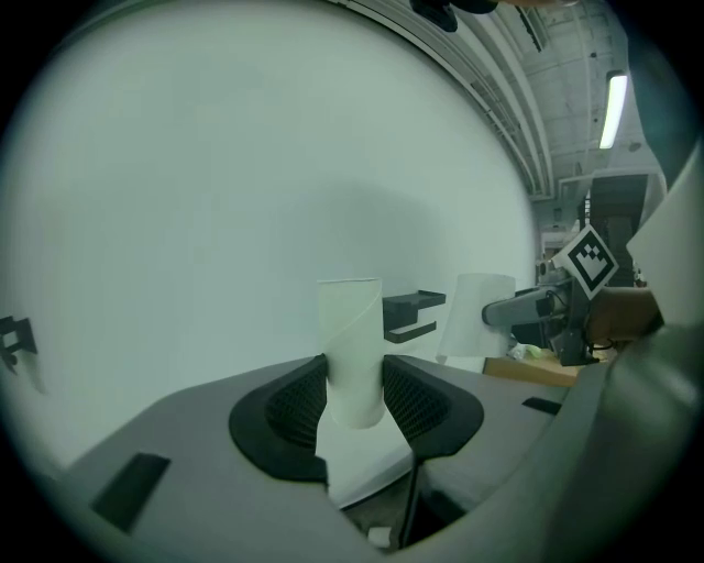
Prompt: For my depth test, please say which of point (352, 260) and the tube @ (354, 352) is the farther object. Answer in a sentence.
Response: Point (352, 260) is more distant.

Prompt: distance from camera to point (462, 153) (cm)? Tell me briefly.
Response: Around 59.7 centimeters.

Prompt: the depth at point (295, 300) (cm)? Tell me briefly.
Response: Around 30.2 centimeters.

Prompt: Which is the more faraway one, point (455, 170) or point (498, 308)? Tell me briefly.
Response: Point (455, 170), by depth.

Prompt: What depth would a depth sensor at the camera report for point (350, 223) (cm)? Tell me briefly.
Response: 34.2 centimeters or so.

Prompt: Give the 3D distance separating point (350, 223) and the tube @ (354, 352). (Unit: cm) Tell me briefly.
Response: Close to 29.8 centimeters.

